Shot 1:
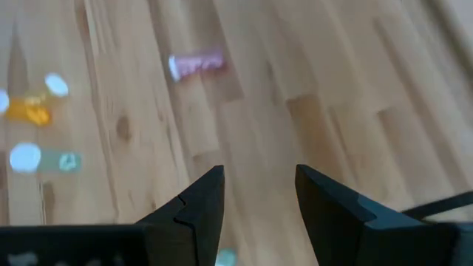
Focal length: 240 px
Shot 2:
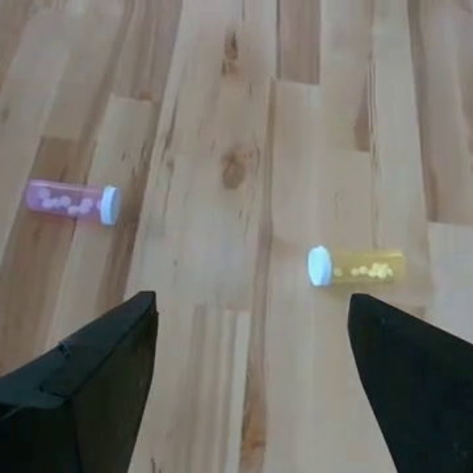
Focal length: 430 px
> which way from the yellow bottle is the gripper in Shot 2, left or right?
left
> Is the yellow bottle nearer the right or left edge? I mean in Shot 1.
left
